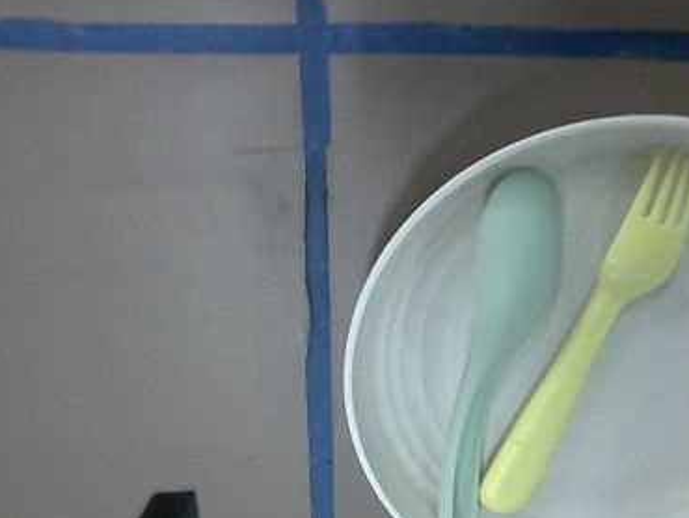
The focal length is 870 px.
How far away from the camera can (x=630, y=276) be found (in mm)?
295

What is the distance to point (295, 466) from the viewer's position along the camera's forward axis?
358mm

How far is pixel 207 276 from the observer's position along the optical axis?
33.0 centimetres

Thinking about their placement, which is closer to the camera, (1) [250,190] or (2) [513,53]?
(2) [513,53]

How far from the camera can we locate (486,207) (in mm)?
303

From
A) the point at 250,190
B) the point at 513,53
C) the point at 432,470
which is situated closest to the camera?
the point at 513,53

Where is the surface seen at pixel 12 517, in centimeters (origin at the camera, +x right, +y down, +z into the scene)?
(-14.3, 11.1, 37.9)

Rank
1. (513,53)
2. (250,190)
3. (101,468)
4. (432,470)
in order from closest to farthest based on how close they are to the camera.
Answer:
(513,53)
(250,190)
(432,470)
(101,468)

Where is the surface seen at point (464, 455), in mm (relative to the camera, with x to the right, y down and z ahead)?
(47, 77, 335)

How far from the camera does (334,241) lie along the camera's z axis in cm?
32.1

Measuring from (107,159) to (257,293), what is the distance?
0.072 m

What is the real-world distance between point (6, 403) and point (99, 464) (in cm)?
4.5

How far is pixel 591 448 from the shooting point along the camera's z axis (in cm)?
34.4

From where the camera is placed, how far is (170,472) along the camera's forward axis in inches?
14.32

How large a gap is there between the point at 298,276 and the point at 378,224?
37mm

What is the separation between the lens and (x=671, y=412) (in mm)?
335

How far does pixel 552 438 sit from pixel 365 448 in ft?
0.235

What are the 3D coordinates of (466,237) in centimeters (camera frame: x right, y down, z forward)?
(4.5, -0.8, 31.7)

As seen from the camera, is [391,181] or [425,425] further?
[425,425]

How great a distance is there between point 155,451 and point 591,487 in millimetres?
180

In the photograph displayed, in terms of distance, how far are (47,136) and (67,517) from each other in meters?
0.166

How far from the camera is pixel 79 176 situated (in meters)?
0.321

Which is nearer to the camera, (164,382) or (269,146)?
(269,146)
